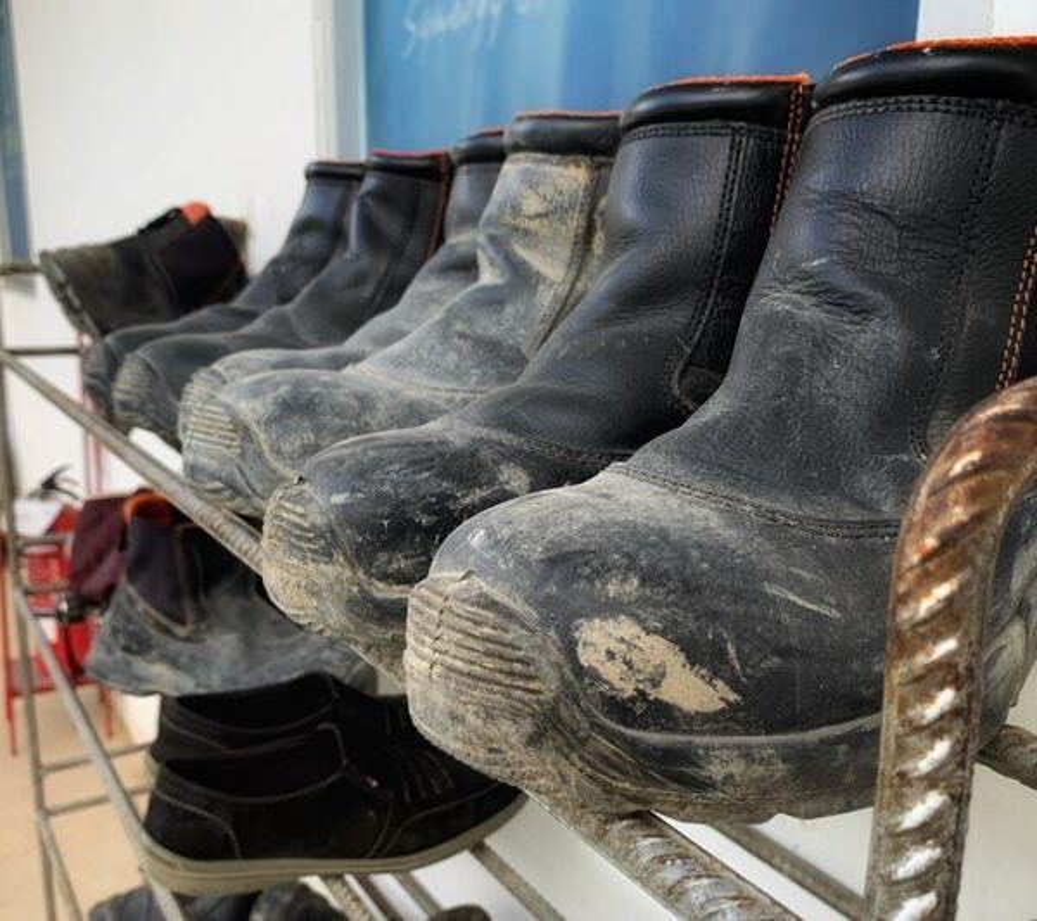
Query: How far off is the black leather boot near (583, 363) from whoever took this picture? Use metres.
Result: The camera is 0.724 metres from the black leather boot near (583, 363).
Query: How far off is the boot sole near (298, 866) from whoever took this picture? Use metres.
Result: The camera is 0.964 metres from the boot sole near (298, 866).
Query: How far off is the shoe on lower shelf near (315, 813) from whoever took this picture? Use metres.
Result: The camera is 0.969 metres from the shoe on lower shelf near (315, 813).
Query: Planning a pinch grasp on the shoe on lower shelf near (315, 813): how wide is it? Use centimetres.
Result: The shoe on lower shelf near (315, 813): about 8.6 centimetres.
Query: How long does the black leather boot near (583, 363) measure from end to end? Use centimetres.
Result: I'd say 32.2 centimetres.
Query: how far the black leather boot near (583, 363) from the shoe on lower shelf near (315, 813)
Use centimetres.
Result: That's roughly 38.8 centimetres.
